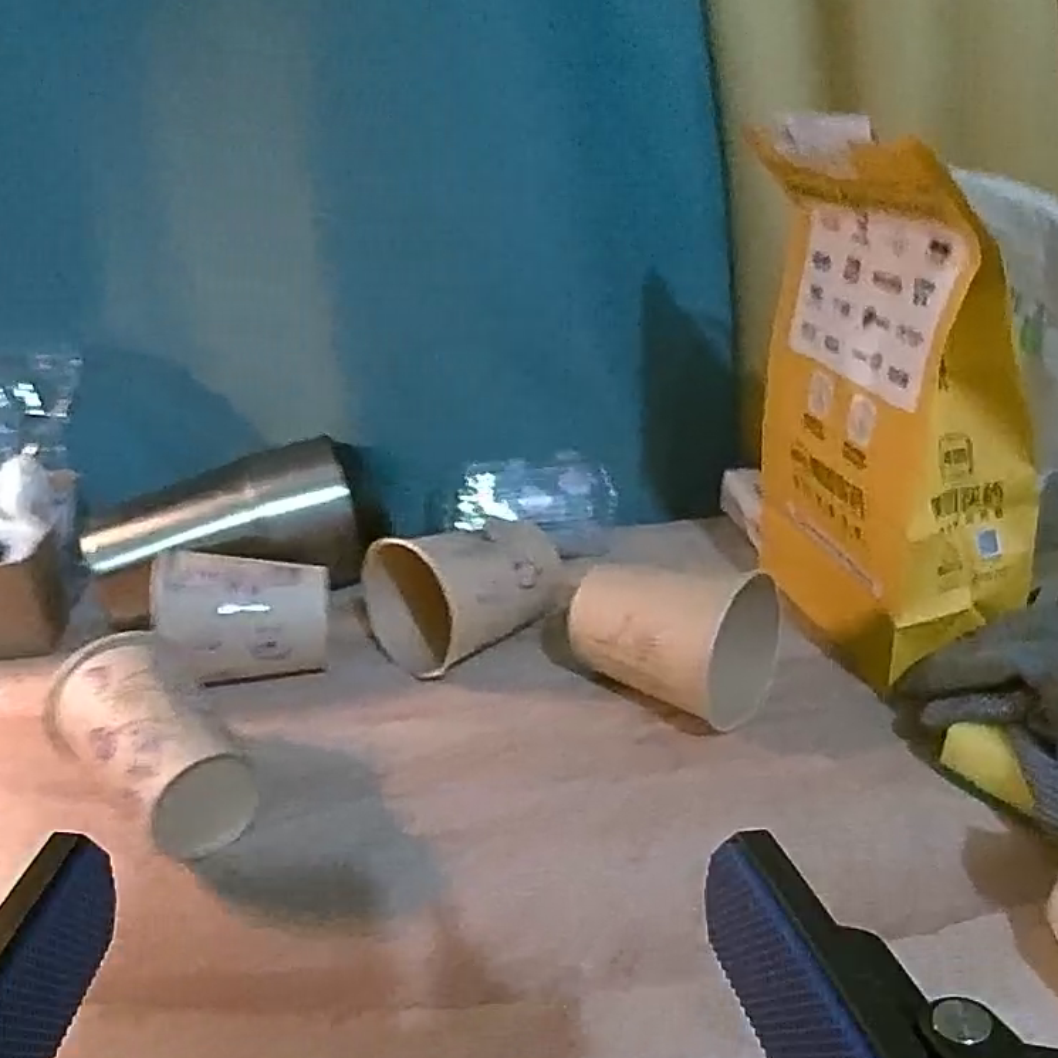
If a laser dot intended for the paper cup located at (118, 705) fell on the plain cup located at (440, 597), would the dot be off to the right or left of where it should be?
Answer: right
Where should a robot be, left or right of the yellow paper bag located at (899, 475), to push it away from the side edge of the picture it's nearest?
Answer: right
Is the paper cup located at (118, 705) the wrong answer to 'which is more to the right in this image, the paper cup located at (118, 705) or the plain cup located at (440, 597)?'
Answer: yes
